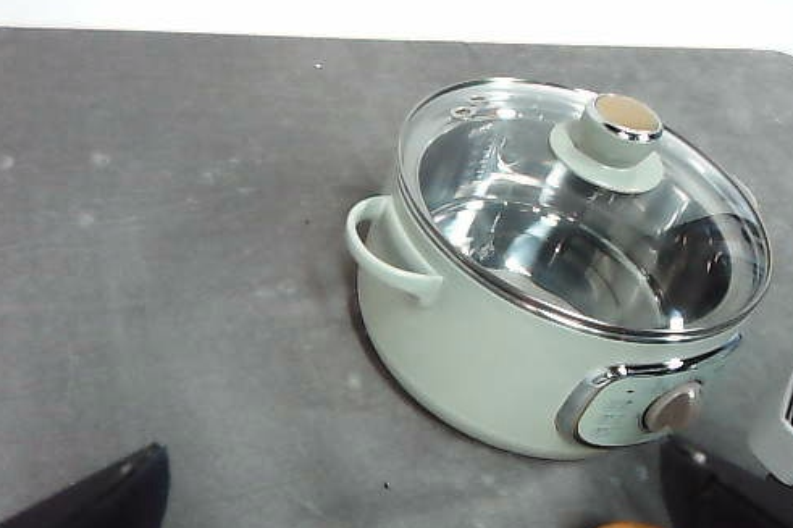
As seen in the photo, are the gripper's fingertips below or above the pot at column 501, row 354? below
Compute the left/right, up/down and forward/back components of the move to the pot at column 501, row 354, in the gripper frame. right 0.046 meters, down 0.087 meters, forward 0.250 meters
